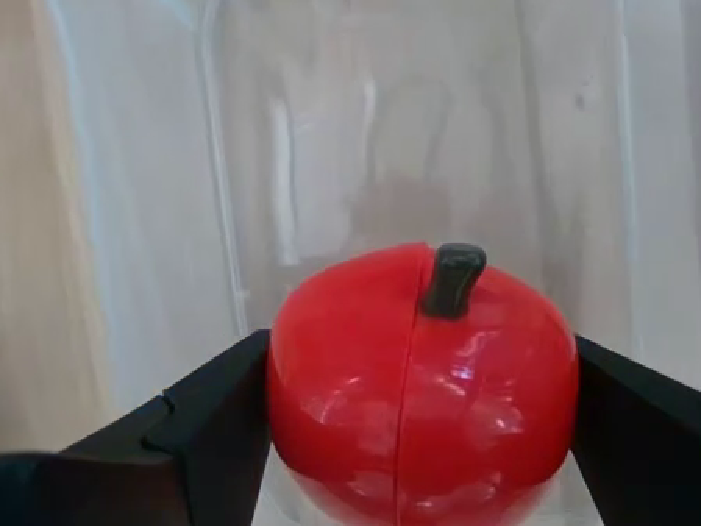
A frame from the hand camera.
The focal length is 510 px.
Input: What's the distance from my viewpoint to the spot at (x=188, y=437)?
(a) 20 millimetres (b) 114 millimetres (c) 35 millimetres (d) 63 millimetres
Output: (d) 63 millimetres
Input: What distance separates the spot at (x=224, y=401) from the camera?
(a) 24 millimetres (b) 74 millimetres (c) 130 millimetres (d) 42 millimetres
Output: (b) 74 millimetres
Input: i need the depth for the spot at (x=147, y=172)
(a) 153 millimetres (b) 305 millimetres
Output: (a) 153 millimetres
